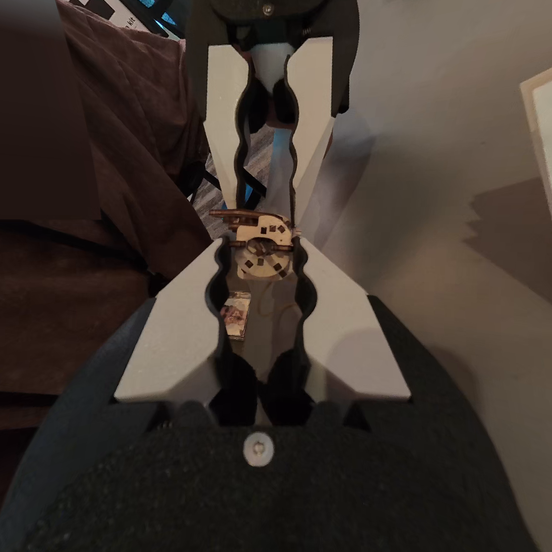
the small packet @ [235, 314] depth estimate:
0.255 m
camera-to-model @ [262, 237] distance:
0.139 m
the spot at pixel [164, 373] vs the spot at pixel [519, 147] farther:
The spot at pixel [519, 147]
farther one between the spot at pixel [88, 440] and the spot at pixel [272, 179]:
The spot at pixel [272, 179]
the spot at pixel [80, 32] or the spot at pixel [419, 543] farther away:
The spot at pixel [80, 32]
